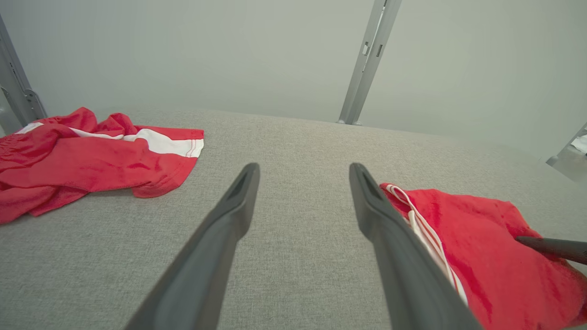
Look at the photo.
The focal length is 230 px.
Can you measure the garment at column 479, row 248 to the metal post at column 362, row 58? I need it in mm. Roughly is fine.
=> About 609 mm.
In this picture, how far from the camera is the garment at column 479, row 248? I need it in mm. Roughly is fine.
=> The garment at column 479, row 248 sits about 233 mm away.
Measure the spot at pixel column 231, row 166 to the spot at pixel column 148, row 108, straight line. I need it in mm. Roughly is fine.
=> About 244 mm apart.
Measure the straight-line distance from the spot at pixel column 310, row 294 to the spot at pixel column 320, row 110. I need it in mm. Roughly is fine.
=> Roughly 650 mm.
